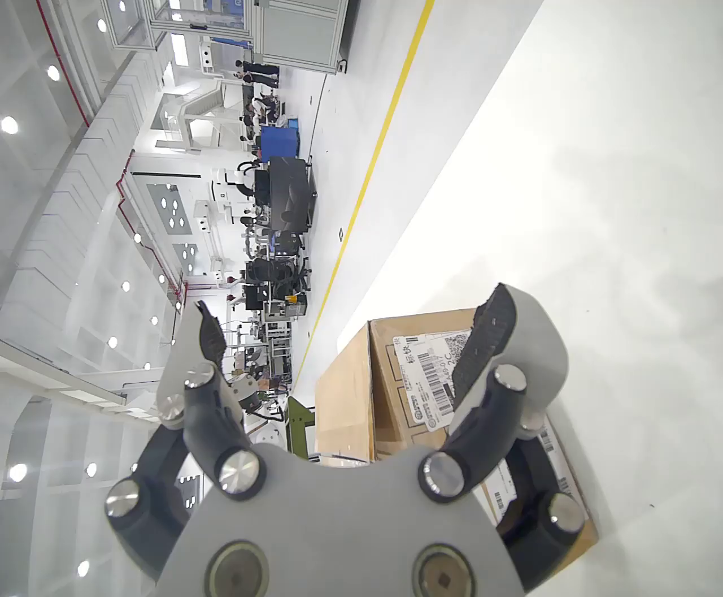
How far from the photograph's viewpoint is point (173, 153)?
224.10 inches

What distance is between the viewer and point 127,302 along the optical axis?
5.57 metres

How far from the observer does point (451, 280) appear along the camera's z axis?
37.1 centimetres

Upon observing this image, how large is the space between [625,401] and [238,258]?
7.47m

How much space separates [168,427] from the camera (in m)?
0.07

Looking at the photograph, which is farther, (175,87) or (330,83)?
(175,87)

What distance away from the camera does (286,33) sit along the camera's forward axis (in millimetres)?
2405

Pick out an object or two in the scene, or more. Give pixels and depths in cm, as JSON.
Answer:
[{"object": "white shipping label", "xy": [429, 373], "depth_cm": 24.6}]

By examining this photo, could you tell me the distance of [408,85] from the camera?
155.8cm

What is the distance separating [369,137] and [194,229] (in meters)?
6.07

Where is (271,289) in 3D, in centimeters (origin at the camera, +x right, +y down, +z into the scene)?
(-136.1, 2.1, 453.5)

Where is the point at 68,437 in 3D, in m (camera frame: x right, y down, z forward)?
(-4.744, 2.505, 4.101)

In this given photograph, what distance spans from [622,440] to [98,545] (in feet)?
24.90

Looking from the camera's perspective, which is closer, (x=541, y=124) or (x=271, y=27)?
(x=541, y=124)

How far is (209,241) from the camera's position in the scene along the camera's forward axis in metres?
6.75

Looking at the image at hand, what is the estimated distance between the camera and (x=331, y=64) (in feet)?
8.88

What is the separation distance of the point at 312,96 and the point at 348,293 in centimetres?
289.1

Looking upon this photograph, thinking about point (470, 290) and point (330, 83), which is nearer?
point (470, 290)
